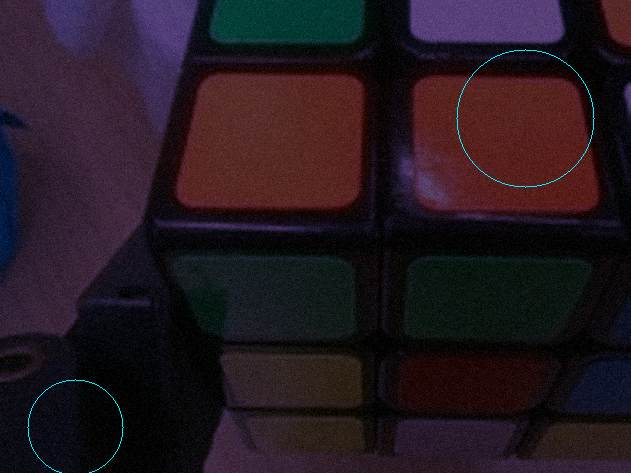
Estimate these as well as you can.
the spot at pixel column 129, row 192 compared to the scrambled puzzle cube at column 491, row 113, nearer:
the scrambled puzzle cube at column 491, row 113
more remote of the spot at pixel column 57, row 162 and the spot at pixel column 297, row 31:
the spot at pixel column 57, row 162
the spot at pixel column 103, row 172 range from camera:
0.191 m
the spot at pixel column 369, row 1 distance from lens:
0.061 m
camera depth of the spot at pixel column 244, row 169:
0.053 m
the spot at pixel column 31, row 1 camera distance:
0.229 m
